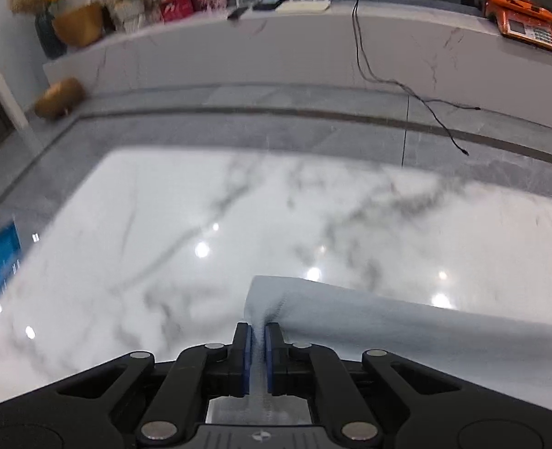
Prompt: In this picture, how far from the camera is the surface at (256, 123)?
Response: 114.3 cm.

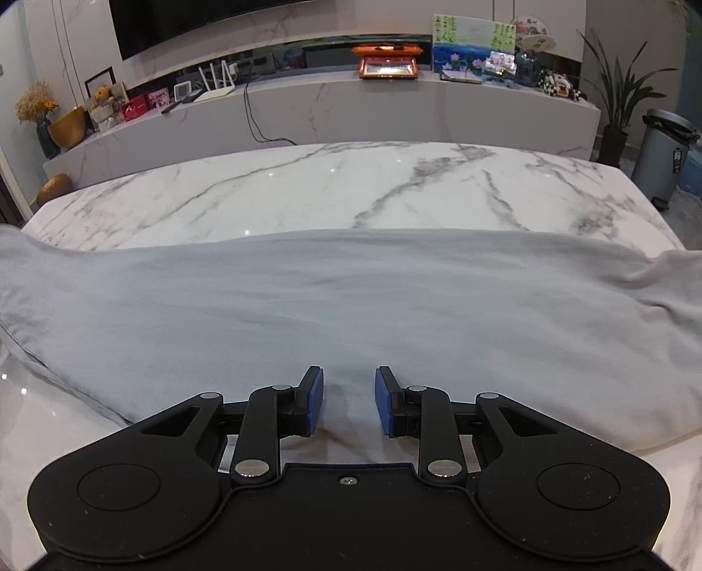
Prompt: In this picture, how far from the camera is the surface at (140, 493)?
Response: 4.2 cm.

